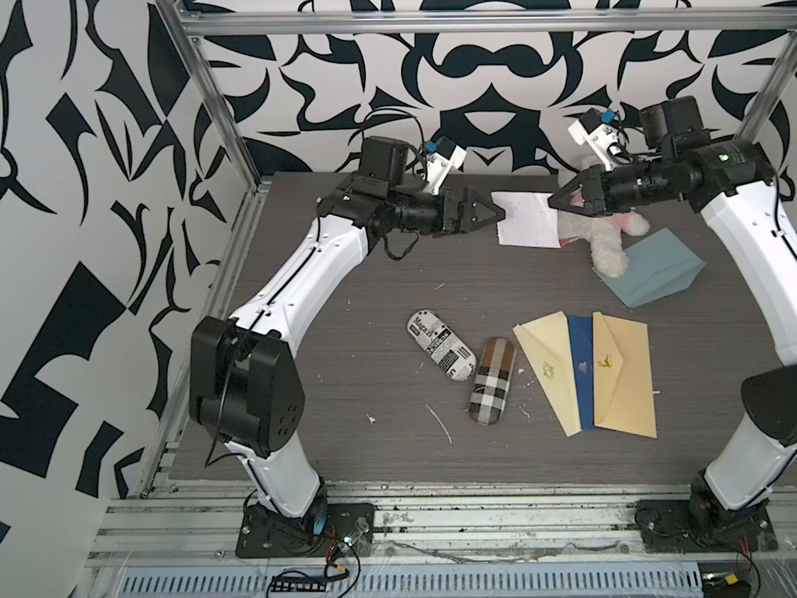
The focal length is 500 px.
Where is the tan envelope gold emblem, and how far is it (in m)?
(622, 387), 0.884 m
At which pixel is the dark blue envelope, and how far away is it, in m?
(581, 328), 0.957 m
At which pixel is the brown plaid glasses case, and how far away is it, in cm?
(490, 388), 86.2 cm
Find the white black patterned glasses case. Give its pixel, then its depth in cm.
(433, 336), 92.2 cm
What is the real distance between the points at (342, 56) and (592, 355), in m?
0.767
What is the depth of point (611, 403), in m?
0.850
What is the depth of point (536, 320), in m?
0.974
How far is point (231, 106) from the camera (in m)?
1.105
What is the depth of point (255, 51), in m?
0.994
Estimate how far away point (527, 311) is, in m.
0.992
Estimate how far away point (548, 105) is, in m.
1.119
